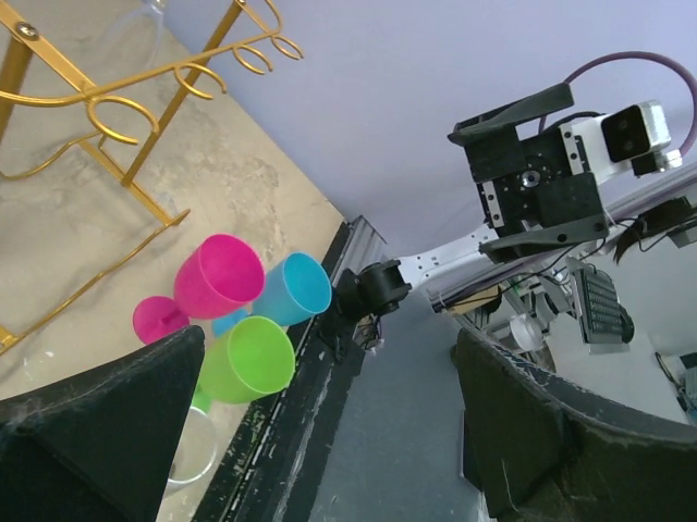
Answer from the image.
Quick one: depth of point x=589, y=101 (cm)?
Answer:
76.3 cm
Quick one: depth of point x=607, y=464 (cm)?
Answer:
6.2 cm
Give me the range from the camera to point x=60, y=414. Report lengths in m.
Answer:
0.074 m
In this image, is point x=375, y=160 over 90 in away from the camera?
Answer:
No
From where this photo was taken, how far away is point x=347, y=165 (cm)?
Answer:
96.0 cm
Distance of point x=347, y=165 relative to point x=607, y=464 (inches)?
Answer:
36.8 in
